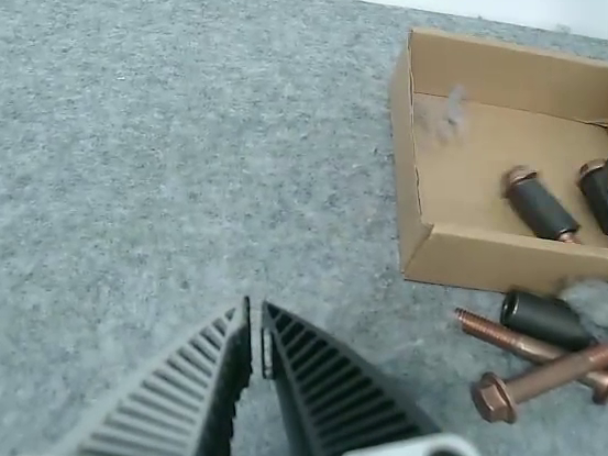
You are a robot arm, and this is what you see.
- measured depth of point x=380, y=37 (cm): 34.6
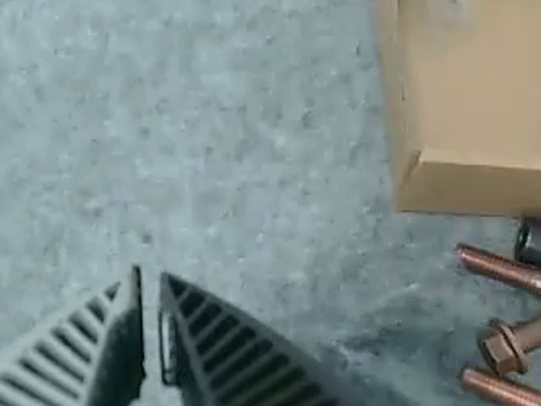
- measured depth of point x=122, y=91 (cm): 32.1
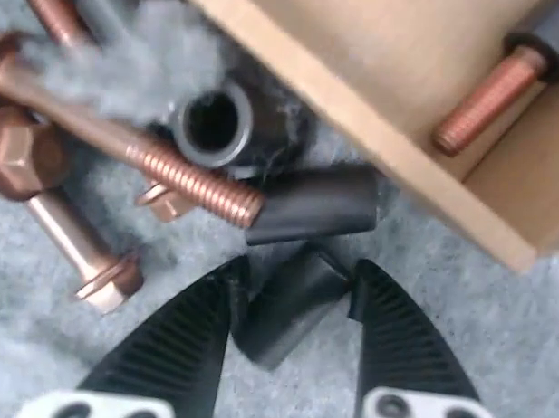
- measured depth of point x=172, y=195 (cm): 10.6
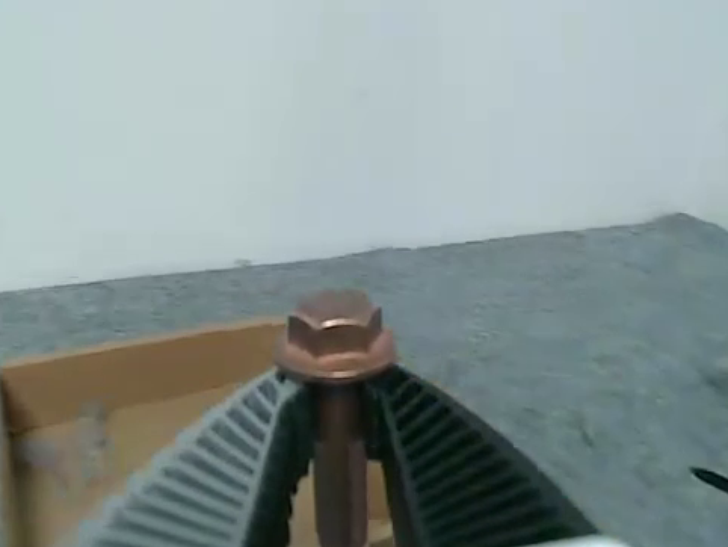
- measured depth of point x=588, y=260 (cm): 58.0
